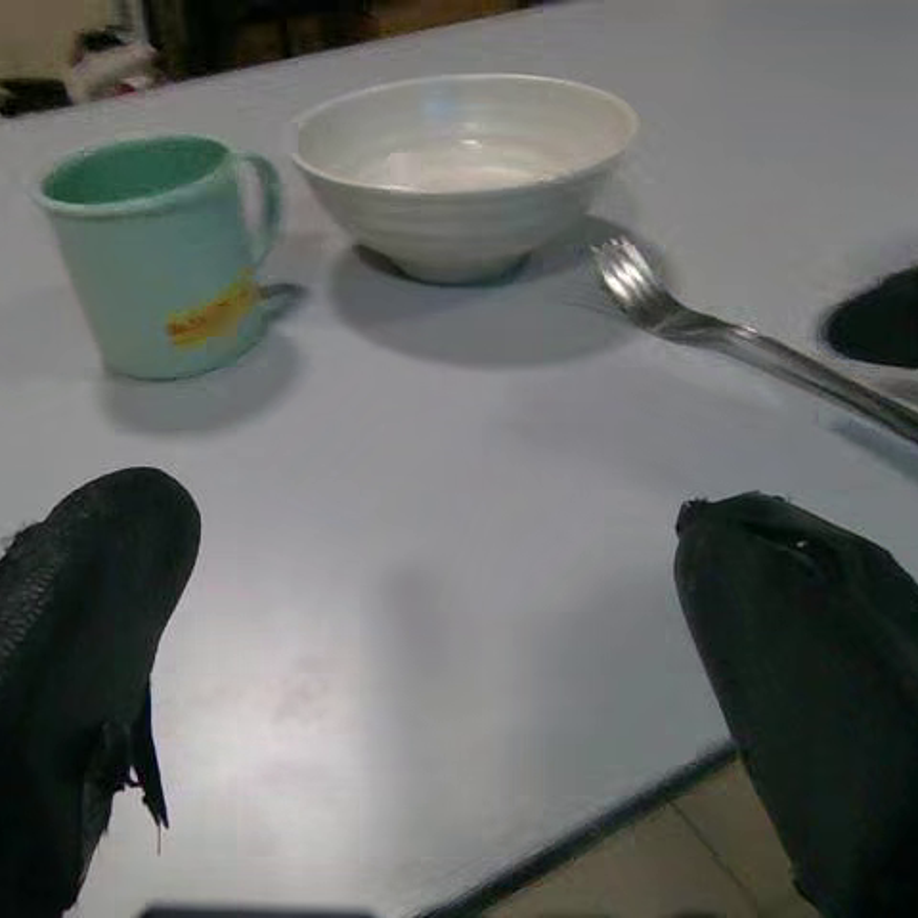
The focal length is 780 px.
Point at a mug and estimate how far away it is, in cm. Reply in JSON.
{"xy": [159, 259], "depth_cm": 28.9}
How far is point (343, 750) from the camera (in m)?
0.200
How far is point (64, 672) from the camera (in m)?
0.066
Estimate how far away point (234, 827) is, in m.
0.188
